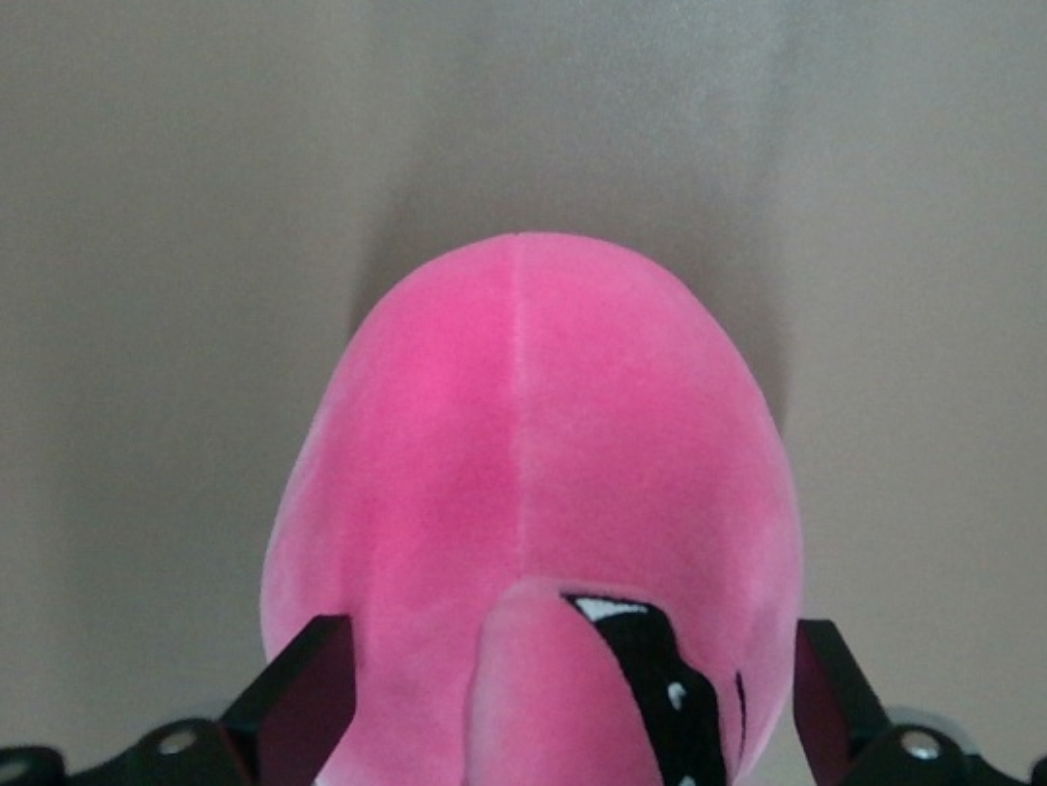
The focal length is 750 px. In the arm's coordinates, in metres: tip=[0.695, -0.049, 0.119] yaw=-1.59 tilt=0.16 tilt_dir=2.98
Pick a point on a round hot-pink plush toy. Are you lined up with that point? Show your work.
Round hot-pink plush toy: at (534, 530)
Going straight down, the gripper lands at: (602, 478)
Error right in the picture: about -0.007 m
Error up in the picture: about 0.036 m (measured parallel to the ground, though from here the point appears below the landing spot)
Picture right, in the arm's axes = (cos(yaw), sin(yaw)) = (cos(-1.59), sin(-1.59)) = (-0.019, -1.000)
Picture up, in the arm's axes = (-sin(yaw), cos(yaw)) = (1.000, -0.019)
Move = error right * picture right + error up * picture up = -0.007 * (-0.019, -1.000) + 0.036 * (1.000, -0.019) = (0.036, 0.006) m
Target = tip + move = (0.695, -0.049) + (0.036, 0.006) = (0.731, -0.043) m
Length of the move = sqrt(0.036^2 + 0.006^2) = 0.036 m
Lined up (within 0.02 m)? 0.036 >= 0.02, so no
